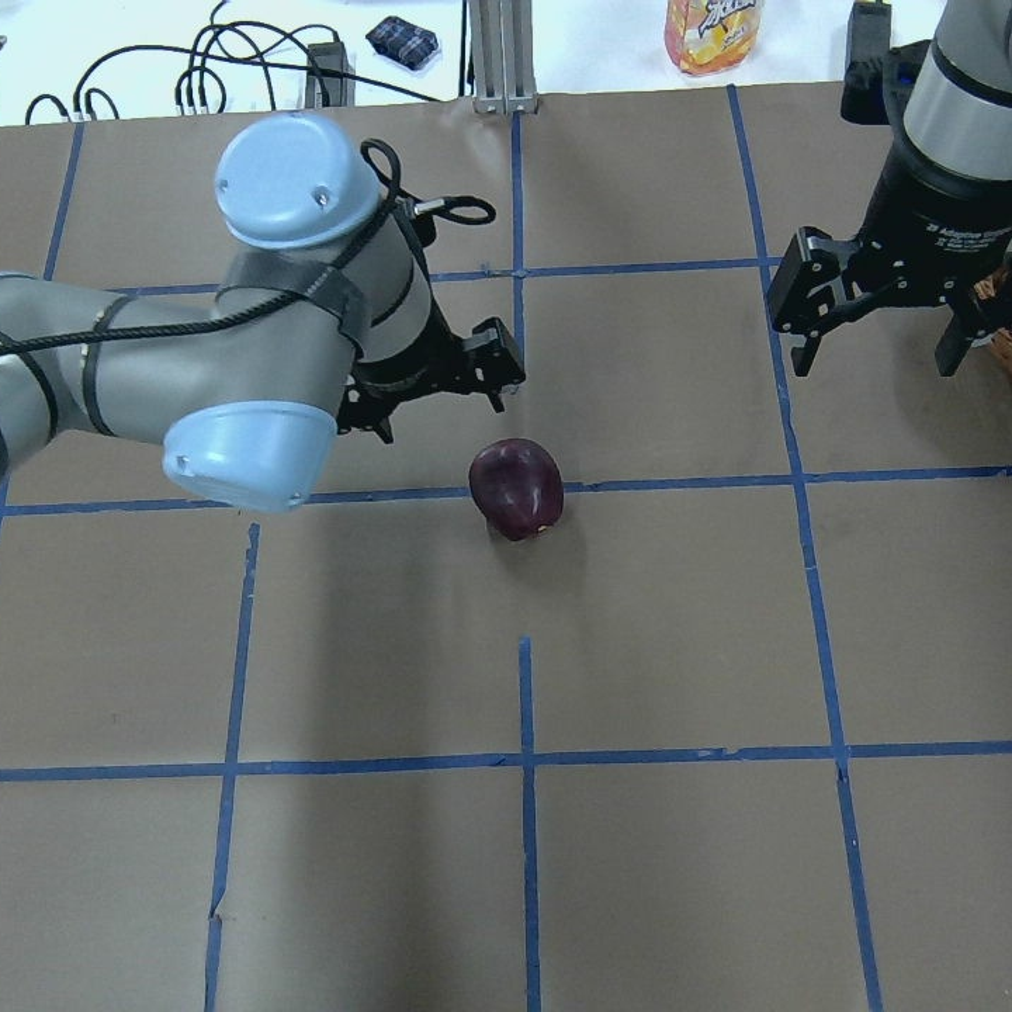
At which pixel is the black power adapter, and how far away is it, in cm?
(331, 78), 117.2 cm
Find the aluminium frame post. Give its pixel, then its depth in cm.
(501, 31), 97.3 cm
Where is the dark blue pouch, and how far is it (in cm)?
(405, 44), 120.6 cm
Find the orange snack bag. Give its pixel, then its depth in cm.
(700, 35), 114.1 cm
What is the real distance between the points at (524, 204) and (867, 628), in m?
0.540
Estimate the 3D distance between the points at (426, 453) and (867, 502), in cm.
39.6
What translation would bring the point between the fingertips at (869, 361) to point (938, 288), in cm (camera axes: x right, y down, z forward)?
0.6, -2.8, -8.5
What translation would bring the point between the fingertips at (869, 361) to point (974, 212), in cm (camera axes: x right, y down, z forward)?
-0.6, -5.0, -15.2
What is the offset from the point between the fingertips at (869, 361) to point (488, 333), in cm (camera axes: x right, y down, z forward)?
-24.4, -2.7, 5.2
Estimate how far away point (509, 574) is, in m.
0.851
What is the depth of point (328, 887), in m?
0.754
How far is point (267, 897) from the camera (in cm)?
75.2
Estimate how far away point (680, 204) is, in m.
1.003
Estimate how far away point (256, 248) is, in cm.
49.0
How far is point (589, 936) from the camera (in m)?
0.726
